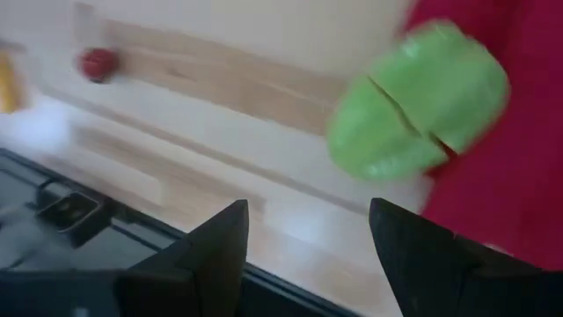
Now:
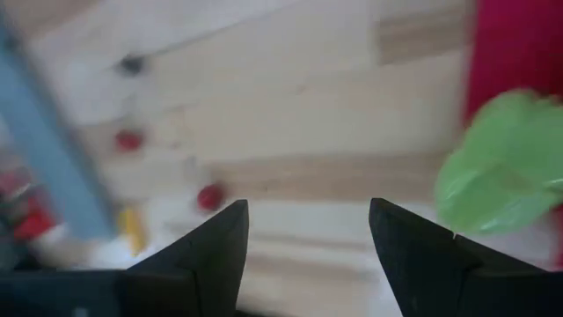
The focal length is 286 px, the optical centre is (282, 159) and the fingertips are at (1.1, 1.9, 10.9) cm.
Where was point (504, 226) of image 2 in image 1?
[385, 175]
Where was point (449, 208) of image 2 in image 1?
[342, 144]
